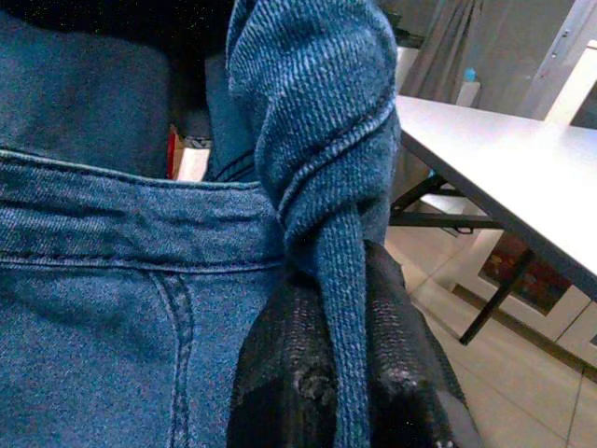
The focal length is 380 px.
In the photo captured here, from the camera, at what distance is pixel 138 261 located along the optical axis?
4.20 inches

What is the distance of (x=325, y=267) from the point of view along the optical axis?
2.51 inches

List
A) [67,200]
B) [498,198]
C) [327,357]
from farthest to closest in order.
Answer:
[498,198]
[67,200]
[327,357]

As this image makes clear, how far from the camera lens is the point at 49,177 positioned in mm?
89

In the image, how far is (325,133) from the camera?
0.065 metres

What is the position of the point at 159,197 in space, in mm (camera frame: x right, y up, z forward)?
(-38, 6, 102)

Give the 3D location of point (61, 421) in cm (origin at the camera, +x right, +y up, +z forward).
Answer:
(-6.0, -5.1, 9.5)

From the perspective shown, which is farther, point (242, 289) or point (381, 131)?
point (242, 289)

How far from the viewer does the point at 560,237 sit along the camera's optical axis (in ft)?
1.069

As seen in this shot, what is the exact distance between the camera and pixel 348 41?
65 millimetres

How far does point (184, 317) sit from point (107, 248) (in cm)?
2.8

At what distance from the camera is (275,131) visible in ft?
0.230

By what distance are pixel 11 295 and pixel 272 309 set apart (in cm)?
7.5

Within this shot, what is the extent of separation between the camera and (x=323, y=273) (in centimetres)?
6.4

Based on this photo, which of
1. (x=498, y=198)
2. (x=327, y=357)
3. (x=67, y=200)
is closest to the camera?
(x=327, y=357)

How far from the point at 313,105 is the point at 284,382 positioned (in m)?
0.045

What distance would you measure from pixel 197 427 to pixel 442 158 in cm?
42.9

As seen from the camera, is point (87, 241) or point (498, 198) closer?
point (87, 241)

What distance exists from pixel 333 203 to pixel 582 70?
117.1 cm

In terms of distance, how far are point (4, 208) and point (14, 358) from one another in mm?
39

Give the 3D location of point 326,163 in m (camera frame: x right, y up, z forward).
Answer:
(0.005, 0.010, 0.065)

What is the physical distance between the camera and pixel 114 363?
4.01 inches

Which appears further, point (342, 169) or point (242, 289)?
point (242, 289)
